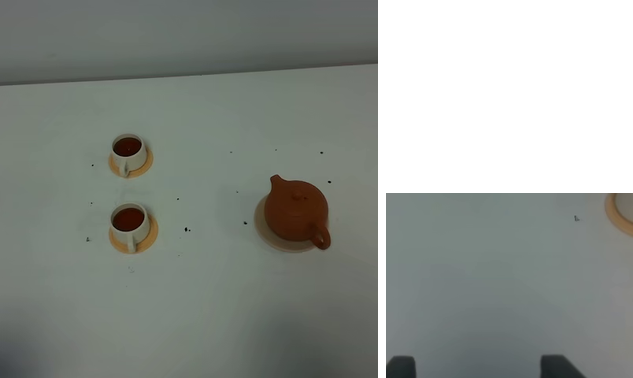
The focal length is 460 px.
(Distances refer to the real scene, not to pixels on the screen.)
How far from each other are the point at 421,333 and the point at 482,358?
0.048 m

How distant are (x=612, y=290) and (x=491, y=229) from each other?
0.357 ft

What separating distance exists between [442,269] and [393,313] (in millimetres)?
53

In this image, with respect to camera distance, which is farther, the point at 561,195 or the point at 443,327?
the point at 561,195

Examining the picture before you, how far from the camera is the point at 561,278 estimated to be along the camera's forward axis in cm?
36.6

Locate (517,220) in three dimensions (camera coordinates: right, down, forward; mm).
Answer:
(7, -56, 390)

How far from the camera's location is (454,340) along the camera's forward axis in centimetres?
33.1

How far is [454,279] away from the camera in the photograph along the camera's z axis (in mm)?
355

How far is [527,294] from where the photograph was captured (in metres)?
0.356

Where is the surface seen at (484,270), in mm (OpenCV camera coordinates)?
(-20, -12, 362)

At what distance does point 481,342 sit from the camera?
1.090 feet

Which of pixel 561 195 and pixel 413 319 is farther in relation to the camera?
pixel 561 195

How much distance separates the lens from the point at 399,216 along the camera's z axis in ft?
1.245

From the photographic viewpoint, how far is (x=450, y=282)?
354 millimetres

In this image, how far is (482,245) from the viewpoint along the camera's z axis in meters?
0.374

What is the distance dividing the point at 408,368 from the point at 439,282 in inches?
9.56

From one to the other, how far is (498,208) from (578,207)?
7.1 cm

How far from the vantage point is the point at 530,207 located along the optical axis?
0.399 metres

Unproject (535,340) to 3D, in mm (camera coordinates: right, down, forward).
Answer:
(19, 40, 337)

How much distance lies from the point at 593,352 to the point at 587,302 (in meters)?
0.040

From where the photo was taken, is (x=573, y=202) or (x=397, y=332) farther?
(x=573, y=202)
